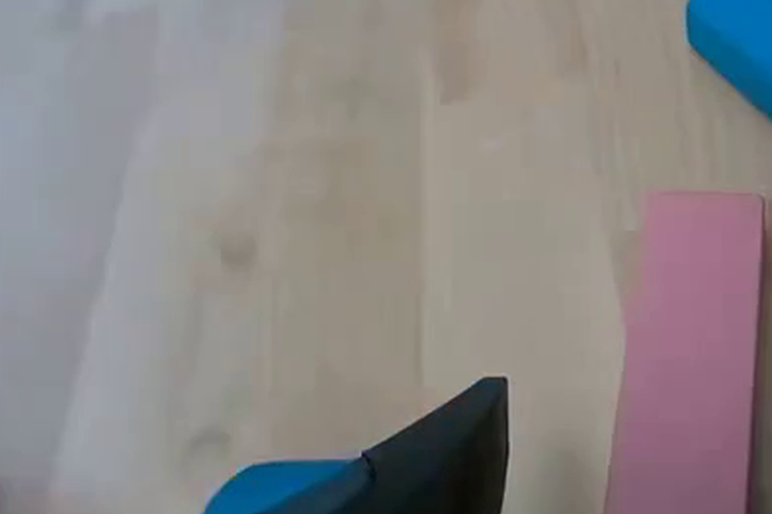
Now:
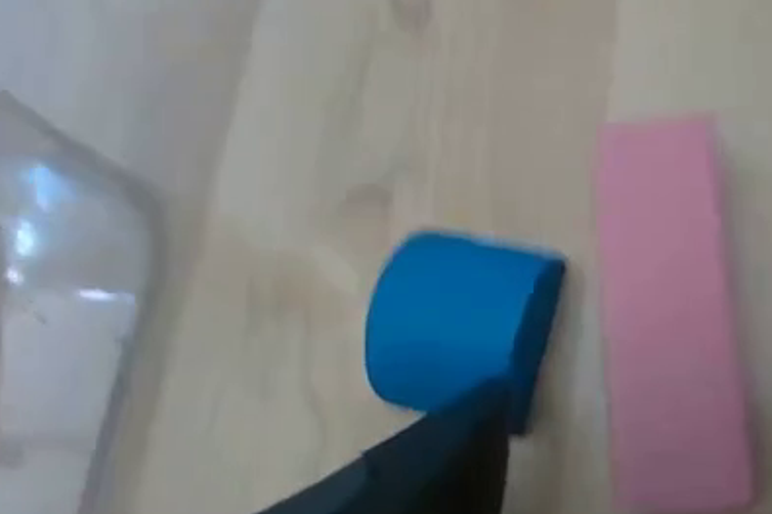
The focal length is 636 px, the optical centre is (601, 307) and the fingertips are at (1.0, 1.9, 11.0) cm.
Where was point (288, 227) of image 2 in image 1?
[130, 487]
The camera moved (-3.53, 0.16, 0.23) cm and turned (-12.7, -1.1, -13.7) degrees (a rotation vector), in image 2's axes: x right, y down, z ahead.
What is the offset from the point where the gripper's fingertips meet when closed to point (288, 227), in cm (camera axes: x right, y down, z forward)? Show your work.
Match in image 1: (130, 487)
Lens distortion: small
Corrected for the turn = (130, 487) rotated by (12.7, 1.1, 13.7) degrees = (145, 231)
Disparity in x = 145 - 288 = -143 px
Pixels from centre = 145 - 601 = -456 px
Depth = (focal length * move right - pixels from centre * move ahead) / disparity = (636 * (-3.53) - (-456) * 0.23) / (-143) = (-2245.08 - (-104.88)) / (-143) = -2140.2 / (-143) = 15.0 cm
Right of the camera = (x - centre x) * depth / focal length = (288 - 601) * 15.0 / 636 = -7.4 cm
Down from the camera = (y - centre y) * depth / focal length = (227 - 307) * 15.0 / 636 = -1.9 cm
From the fingertips = (right, down, depth) - fingertips = (-7.4, -1.9, 15.0) - (1.0, 1.9, 11.0) = (-8.4, -3.8, 4.0) cm
Between the fingers? no
